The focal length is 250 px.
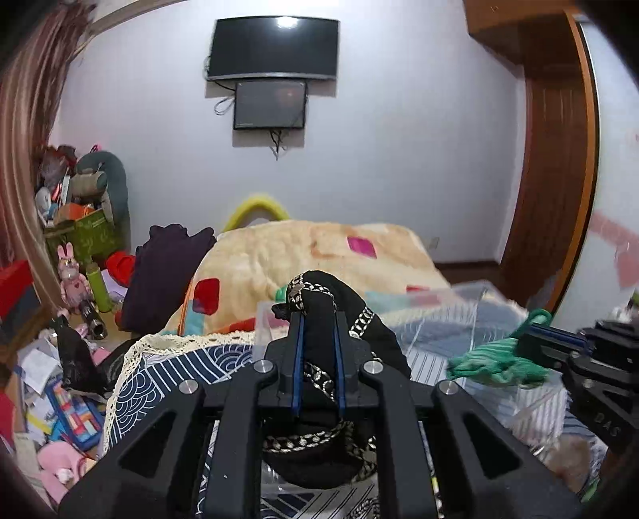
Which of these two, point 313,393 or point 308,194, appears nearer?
point 313,393

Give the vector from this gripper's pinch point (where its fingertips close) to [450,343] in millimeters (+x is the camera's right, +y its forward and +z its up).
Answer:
(155, 120, -67)

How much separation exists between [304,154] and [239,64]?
0.67 meters

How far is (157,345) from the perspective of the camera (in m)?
0.24

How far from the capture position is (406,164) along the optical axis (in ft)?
4.71

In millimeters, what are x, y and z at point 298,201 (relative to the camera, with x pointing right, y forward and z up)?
(-130, 1439, 343)

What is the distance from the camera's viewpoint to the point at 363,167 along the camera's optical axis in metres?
1.41

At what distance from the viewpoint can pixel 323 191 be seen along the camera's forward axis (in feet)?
4.72

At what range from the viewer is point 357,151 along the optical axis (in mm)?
1358

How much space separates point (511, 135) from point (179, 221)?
2663 mm

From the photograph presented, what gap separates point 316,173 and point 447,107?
1046 mm

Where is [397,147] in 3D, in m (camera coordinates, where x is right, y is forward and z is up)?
(0.485, 1.379, 0.696)

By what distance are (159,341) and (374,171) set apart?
1.45m

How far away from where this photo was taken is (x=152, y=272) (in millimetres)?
528

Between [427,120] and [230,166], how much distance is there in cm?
127.2

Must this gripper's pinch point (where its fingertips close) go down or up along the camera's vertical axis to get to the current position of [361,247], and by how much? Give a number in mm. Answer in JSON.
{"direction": "up", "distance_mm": 67}

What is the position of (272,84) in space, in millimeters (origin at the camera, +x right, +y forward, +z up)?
(-249, 1049, 920)

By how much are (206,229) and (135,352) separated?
0.58 meters

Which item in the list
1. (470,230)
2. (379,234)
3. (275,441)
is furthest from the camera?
(470,230)

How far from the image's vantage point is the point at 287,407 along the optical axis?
0.211 ft

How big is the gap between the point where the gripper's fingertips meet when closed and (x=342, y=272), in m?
0.45

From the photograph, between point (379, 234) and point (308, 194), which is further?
point (308, 194)

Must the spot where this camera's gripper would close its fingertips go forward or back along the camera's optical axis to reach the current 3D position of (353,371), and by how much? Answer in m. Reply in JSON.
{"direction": "back", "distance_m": 0.054}

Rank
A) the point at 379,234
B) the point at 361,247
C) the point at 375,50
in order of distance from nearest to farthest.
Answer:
the point at 361,247, the point at 379,234, the point at 375,50

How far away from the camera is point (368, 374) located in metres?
0.07

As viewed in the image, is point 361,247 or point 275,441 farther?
point 361,247

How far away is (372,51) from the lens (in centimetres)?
107.3
